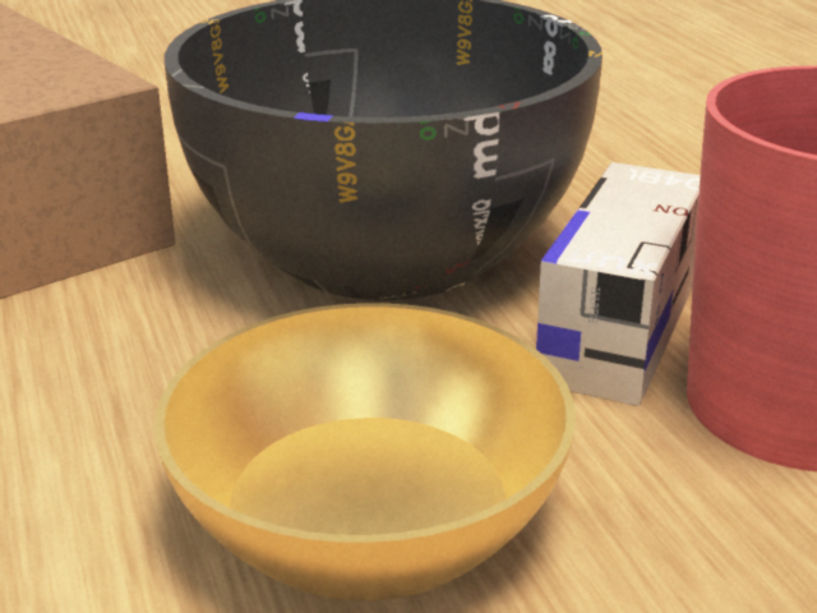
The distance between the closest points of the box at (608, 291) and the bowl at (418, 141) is 0.9 cm.
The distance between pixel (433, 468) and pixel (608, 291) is 7.4 cm.
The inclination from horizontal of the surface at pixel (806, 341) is 87°.
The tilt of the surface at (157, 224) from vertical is 0°.
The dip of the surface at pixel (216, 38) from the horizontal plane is 89°.
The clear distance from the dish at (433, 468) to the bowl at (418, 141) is 3.3 cm.
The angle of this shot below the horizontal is 29°.
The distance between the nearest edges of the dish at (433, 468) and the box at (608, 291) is 2.5 cm.
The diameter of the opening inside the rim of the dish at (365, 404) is 10.3 cm.
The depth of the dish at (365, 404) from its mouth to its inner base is 3.0 cm.
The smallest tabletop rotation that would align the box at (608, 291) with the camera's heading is 23°.
